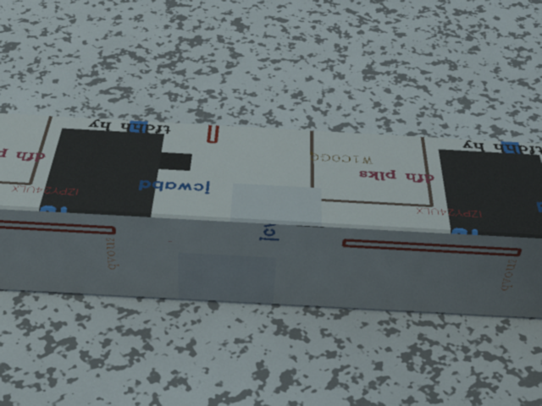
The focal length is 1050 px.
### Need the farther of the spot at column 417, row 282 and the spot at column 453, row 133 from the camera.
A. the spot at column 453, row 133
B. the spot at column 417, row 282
A. the spot at column 453, row 133

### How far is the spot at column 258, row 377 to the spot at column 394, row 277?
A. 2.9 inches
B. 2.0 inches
B. 2.0 inches

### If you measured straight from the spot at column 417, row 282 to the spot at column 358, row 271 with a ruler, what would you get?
0.7 inches

